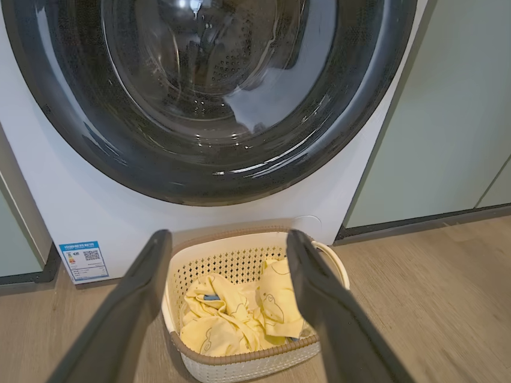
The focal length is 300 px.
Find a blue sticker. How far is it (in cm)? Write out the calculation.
Pixel: (83, 257)
Opposite edges: (67, 266), (101, 255)
Size in the image = sqrt((101 - 67)**2 + (266 - 255)**2) = 36 px
Real size ~ 7.1 cm
Distance = focal length * real size / size in the image = 300 * 7.1 / 36 = 59.2 cm
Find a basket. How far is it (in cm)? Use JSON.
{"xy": [229, 254], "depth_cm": 59.6}
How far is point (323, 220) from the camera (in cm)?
66.1
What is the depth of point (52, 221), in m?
0.496
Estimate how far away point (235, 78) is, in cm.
45.7
